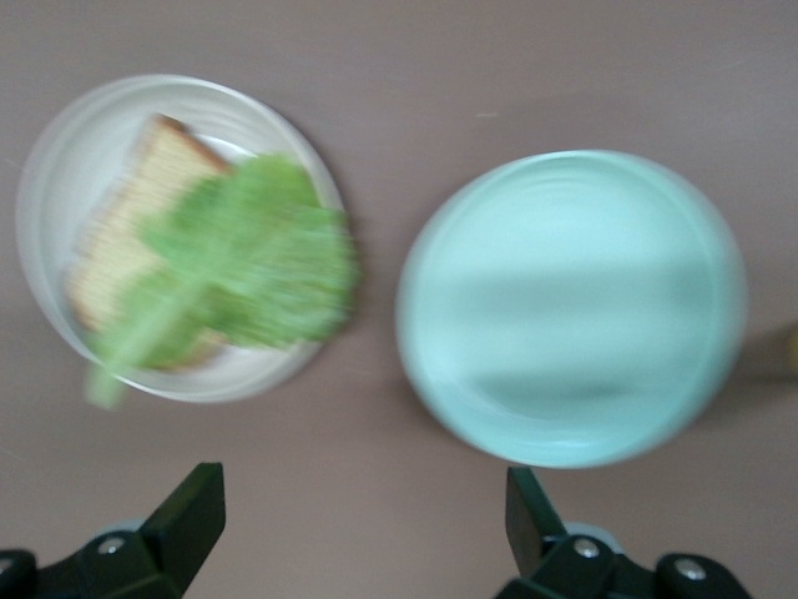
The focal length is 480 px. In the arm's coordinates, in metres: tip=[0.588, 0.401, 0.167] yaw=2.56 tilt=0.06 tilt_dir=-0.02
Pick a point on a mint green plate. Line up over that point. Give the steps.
Mint green plate: pixel (571, 306)
Going straight down, the gripper lands at: (397, 351)
Gap right in the picture ≈ 0.116 m
Gap up in the picture ≈ 0.032 m
Picture right, in the arm's axes = (cos(yaw), sin(yaw)) = (cos(2.56), sin(2.56)) = (-0.836, 0.549)
Picture up, in the arm's axes = (-sin(yaw), cos(yaw)) = (-0.549, -0.836)
Move = gap right × picture right + gap up × picture up = 0.116 × (-0.836, 0.549) + 0.032 × (-0.549, -0.836) = (-0.115, 0.037) m
Goal = tip + move = (0.588, 0.401) + (-0.115, 0.037) = (0.473, 0.438) m
Distance to move = √((-0.115)² + 0.037²) = 0.121 m
Lined up before moving (within 0.02 m)? 0.121 ≥ 0.02, so no
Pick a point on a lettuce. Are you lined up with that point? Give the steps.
Lettuce: pixel (258, 268)
Going straight down, the gripper lands at: (397, 351)
Gap right in the picture ≈ -0.080 m
Gap up in the picture ≈ 0.061 m
Picture right, in the arm's axes = (cos(yaw), sin(yaw)) = (cos(2.56), sin(2.56)) = (-0.836, 0.549)
Picture up, in the arm's axes = (-sin(yaw), cos(yaw)) = (-0.549, -0.836)
Move = gap right × picture right + gap up × picture up = -0.080 × (-0.836, 0.549) + 0.061 × (-0.549, -0.836) = (0.033, -0.095) m
Goal = tip + move = (0.588, 0.401) + (0.033, -0.095) = (0.621, 0.306) m
Distance to move = √(0.033² + (-0.095)²) = 0.101 m
Lined up (within 0.02 m)? 0.101 ≥ 0.02, so no
